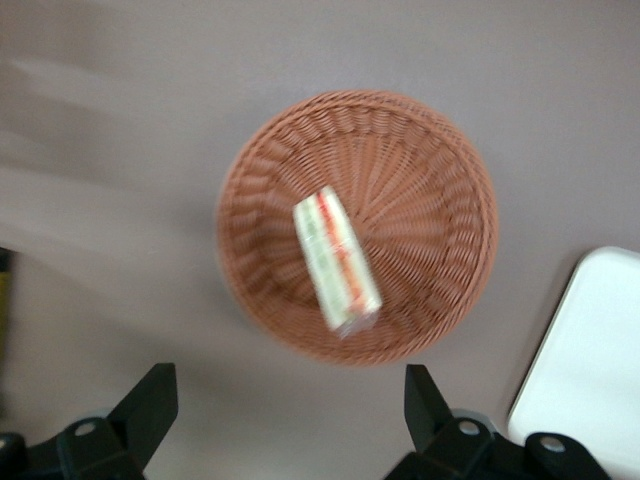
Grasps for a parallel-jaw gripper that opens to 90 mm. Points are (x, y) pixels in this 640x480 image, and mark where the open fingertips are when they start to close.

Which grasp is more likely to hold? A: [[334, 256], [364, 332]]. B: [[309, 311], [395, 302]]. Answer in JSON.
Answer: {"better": "B", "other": "slips"}

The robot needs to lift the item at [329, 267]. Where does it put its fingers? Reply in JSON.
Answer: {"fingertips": [[312, 292], [375, 268]]}

